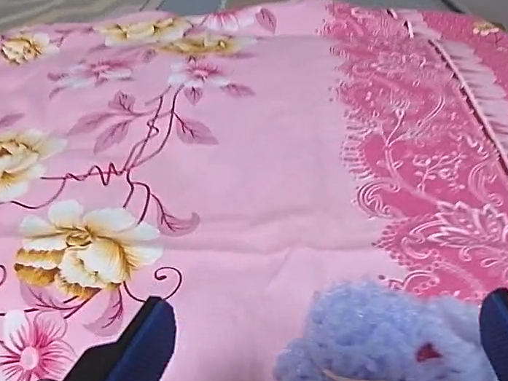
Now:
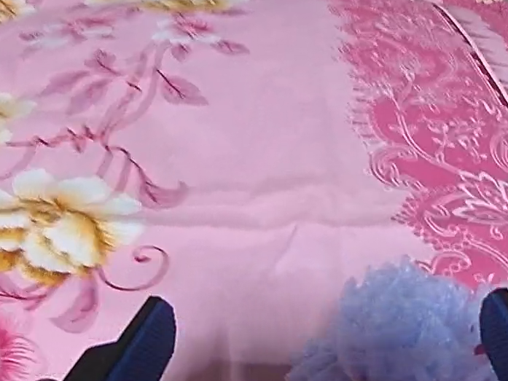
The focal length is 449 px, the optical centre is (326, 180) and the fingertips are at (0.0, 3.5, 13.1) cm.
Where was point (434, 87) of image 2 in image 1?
[421, 123]
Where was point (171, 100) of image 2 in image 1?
[185, 140]
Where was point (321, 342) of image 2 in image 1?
[299, 341]
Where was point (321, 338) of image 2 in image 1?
[301, 338]
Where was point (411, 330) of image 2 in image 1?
[364, 332]
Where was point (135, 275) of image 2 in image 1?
[154, 290]
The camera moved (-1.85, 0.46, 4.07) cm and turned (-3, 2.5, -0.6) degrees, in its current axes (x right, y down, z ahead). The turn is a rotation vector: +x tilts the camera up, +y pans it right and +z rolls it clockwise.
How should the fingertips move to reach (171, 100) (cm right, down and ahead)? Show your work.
Match in image 1: (185, 140)
Lens distortion: too large to triangulate
Depth by eye ≈ 29.0 cm
Right of the camera ≈ -10.5 cm
Down from the camera ≈ -5.5 cm
From the fingertips = (right, down, depth) - fingertips = (-10.5, -5.5, 29.0) - (0.0, 3.5, 13.1) = (-10.5, -9.0, 15.9) cm
Would the fingertips close on that exact spot? no
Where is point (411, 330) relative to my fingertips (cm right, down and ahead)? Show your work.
Match in image 1: (364, 332)
Lens distortion: small
Without the rotation = (364, 332) rotated by (3, -2.5, 0.6) degrees = (342, 306)
Shift in x = 342 - 411 = -69 px
Pixels from centre = 342 - 326 = 16 px
Depth = (focal length × move right - pixels from centre × move ahead) / shift = (449 × (-1.85) - 16 × 4.07) / (-69) = (-830.65 - 65.12) / (-69) = -895.77 / (-69) = 13.0 cm
Right of the camera ≈ 2.6 cm
Down from the camera ≈ 4.6 cm
From the fingertips = (right, down, depth) - fingertips = (2.6, 4.6, 13.0) - (0.0, 3.5, 13.1) = (2.6, 1.1, -0.1) cm
Would the fingertips close on that exact spot? maybe
